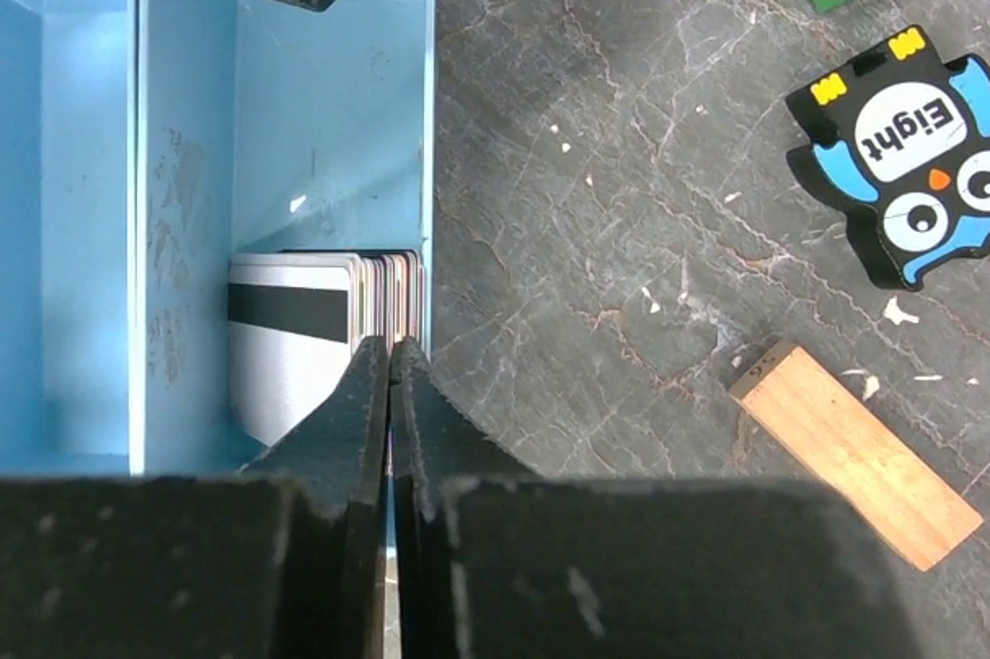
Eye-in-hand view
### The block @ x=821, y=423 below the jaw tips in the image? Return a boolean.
True.

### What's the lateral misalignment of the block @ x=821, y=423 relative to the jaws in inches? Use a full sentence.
With respect to the gripper tips, the lateral displacement of the block @ x=821, y=423 is 5.2 inches right.

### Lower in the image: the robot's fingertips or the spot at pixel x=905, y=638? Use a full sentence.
In the image, the spot at pixel x=905, y=638 appears lower than the robot's fingertips.

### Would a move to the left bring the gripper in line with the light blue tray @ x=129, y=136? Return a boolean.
True

